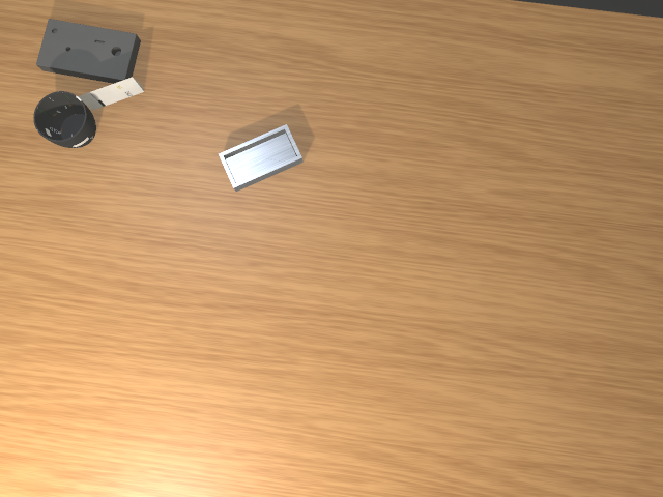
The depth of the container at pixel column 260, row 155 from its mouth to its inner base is 1.7 centimeters.
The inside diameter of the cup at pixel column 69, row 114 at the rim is 6.6 centimeters.
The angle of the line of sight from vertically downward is 8 deg.
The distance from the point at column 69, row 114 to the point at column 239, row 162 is 25.4 centimeters.
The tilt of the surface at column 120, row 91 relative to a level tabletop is 90 deg.
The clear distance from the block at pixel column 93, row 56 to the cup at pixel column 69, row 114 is 4.7 centimeters.
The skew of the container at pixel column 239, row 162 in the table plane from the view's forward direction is 64 deg.
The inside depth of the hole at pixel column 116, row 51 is 1.3 centimeters.
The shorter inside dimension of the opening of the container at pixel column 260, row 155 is 4.3 centimeters.
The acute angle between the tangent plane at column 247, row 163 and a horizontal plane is 0 deg.
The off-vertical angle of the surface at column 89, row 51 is 90 deg.
